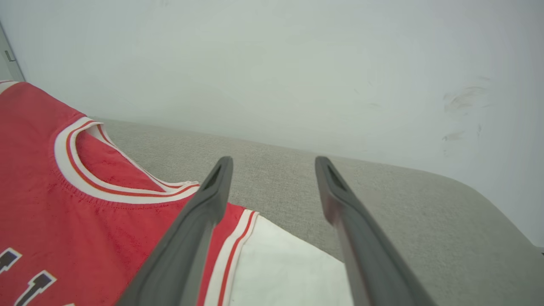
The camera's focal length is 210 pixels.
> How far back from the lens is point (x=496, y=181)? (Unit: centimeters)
52.7 cm.
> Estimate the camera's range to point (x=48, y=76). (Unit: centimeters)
68.9 cm.
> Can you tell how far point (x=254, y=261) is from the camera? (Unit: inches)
7.8 in.
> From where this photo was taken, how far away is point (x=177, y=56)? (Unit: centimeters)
55.7 cm.
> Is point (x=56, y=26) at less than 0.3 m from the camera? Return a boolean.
False
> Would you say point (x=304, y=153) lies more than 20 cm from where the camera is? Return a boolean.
True
